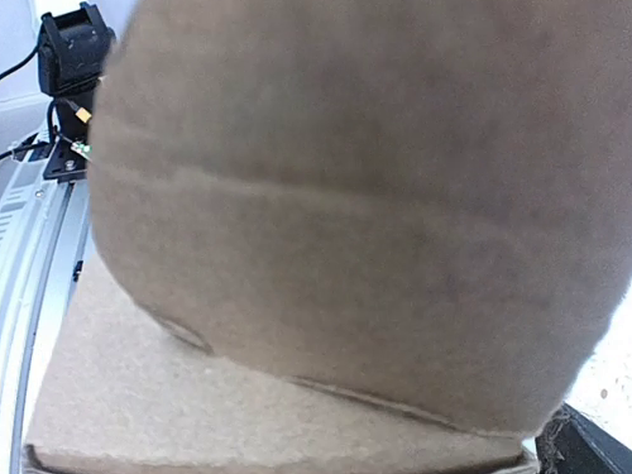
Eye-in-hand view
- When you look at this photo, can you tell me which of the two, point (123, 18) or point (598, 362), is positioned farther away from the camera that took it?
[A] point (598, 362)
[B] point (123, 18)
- [B]
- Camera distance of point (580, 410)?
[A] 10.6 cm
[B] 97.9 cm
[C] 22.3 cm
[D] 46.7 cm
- [C]
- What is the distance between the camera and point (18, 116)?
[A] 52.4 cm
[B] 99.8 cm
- [A]
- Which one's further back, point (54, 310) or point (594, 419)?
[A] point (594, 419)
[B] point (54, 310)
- [B]
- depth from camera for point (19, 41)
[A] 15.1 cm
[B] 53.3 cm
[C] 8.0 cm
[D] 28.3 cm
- [B]
